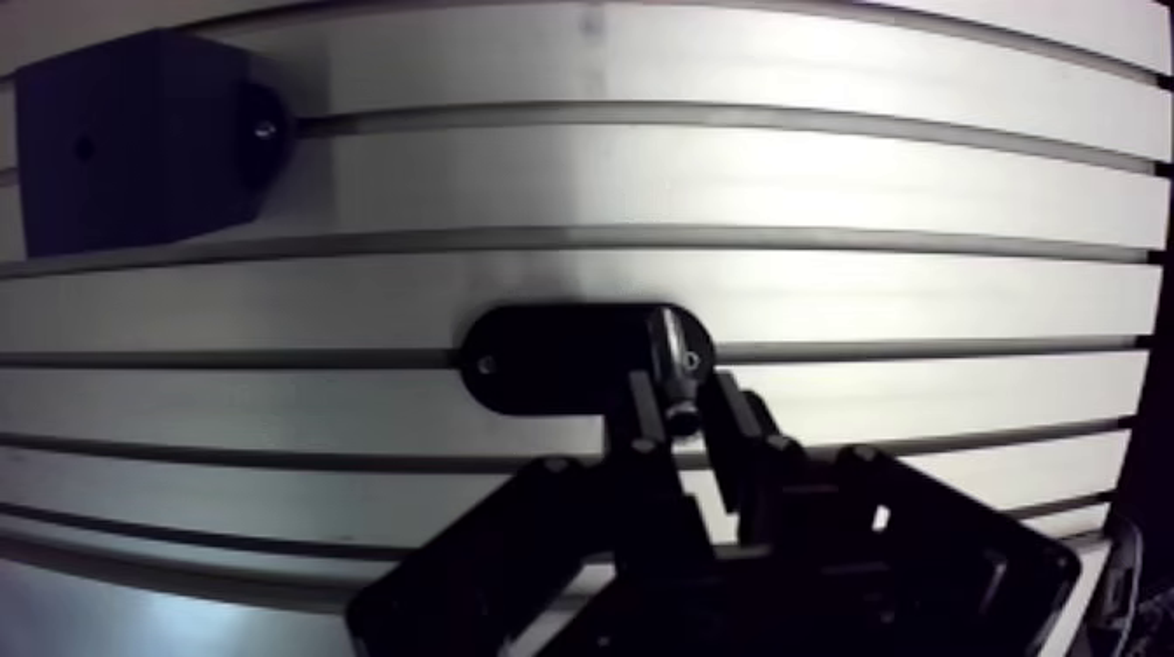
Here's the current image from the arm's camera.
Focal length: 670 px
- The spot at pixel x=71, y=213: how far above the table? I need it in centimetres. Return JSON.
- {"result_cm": 7.1}
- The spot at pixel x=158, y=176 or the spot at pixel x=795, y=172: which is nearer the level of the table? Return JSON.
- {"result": "spot at pixel x=795, y=172"}
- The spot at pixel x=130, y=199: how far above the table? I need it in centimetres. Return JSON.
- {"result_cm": 7.1}
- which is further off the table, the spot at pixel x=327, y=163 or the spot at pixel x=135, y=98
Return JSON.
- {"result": "spot at pixel x=135, y=98"}
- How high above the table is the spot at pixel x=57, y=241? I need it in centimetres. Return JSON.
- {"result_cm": 7.1}
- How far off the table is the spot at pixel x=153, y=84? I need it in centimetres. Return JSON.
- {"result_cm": 7.0}
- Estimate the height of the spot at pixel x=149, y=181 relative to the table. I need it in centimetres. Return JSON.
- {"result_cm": 7.1}
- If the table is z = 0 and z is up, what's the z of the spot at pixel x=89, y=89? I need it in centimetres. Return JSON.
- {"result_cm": 7.0}
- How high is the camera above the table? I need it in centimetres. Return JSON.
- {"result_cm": 26.7}
